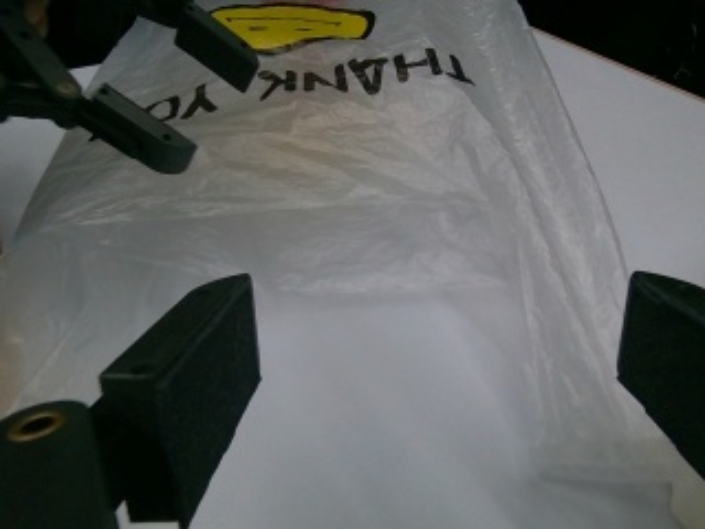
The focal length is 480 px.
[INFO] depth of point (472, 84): 25 cm
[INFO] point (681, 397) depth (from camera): 8 cm
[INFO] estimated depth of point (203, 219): 24 cm
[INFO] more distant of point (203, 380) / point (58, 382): point (58, 382)
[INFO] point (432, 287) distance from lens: 25 cm
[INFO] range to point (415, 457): 19 cm
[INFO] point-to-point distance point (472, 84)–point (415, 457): 19 cm
